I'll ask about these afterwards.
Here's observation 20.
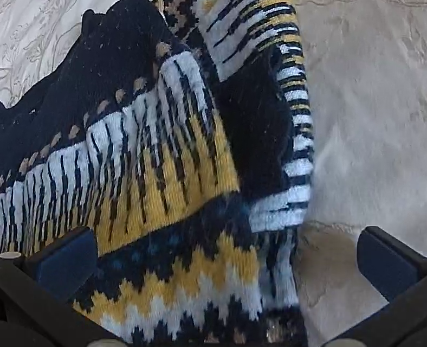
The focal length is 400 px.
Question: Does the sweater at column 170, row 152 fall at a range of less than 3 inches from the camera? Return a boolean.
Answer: False

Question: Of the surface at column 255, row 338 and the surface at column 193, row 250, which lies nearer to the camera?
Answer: Should be the surface at column 255, row 338.

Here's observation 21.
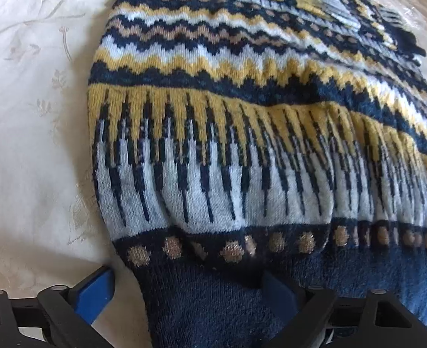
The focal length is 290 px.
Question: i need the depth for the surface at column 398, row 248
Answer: About 6.2 inches from the camera.

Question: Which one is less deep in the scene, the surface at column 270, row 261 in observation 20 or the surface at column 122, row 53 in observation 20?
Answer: the surface at column 270, row 261 in observation 20

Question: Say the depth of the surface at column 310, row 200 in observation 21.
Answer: The depth is 5.8 inches.

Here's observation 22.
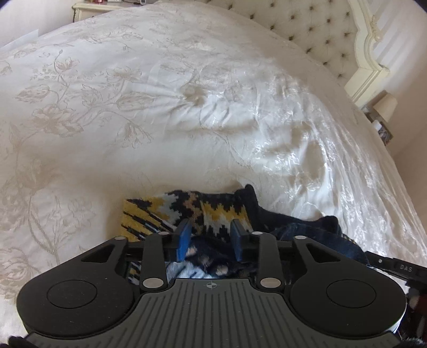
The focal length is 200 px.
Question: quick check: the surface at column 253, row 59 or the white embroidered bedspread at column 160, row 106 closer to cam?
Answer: The white embroidered bedspread at column 160, row 106, by the look of it.

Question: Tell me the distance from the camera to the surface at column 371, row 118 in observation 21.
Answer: That's 7.9 inches.

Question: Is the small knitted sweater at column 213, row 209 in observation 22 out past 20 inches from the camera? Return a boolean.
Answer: False

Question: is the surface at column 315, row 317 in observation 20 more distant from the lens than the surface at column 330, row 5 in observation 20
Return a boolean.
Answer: False

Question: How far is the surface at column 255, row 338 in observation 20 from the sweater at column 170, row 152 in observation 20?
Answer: Roughly 3.8 inches.

